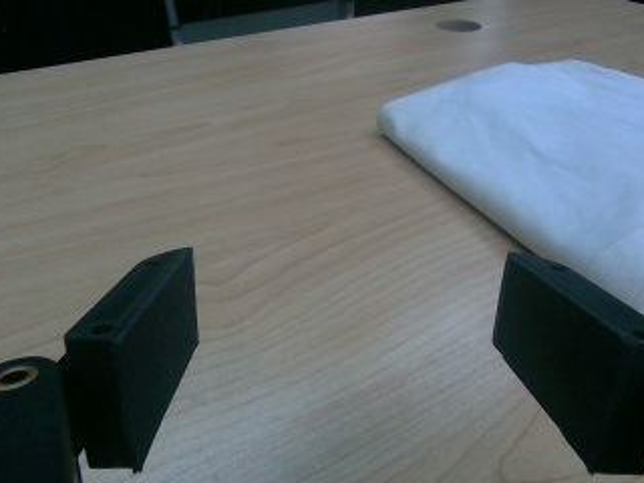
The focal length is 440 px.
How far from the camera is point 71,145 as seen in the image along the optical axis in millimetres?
294

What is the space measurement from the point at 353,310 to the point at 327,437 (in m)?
0.055

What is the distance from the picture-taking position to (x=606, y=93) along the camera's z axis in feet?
0.932

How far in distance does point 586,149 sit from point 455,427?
16.1 cm

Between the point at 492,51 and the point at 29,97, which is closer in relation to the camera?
the point at 29,97

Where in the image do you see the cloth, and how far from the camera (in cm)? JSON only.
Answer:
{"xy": [584, 151], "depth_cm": 22.4}

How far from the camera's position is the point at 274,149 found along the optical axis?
0.938 ft

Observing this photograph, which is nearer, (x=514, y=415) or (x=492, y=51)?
(x=514, y=415)

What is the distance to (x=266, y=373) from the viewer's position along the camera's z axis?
0.161 metres

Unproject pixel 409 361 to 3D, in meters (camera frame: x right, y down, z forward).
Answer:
(0.033, 0.045, 0.165)

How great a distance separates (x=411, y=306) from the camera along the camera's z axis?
0.606 ft

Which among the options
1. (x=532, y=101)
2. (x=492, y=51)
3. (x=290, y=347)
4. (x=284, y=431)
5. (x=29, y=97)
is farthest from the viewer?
(x=492, y=51)

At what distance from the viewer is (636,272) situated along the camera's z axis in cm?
17.0

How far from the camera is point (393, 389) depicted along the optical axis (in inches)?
6.15

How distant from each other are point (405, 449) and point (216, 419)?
63 millimetres

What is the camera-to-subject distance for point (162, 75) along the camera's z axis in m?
0.391

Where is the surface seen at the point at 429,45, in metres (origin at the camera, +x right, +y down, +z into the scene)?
(0.108, -0.198, 0.444)

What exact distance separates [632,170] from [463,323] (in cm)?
11.4
